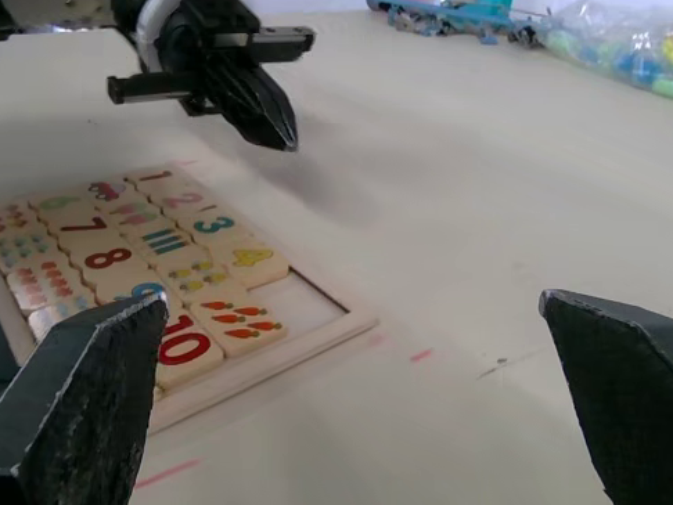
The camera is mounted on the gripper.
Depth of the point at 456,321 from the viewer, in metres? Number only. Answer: 0.240
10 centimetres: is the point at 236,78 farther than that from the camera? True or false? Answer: True
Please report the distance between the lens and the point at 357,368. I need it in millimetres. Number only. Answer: 211
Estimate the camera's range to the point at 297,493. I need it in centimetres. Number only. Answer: 16.2
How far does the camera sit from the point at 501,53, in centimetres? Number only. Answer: 71.6
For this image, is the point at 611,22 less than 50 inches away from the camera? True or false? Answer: True
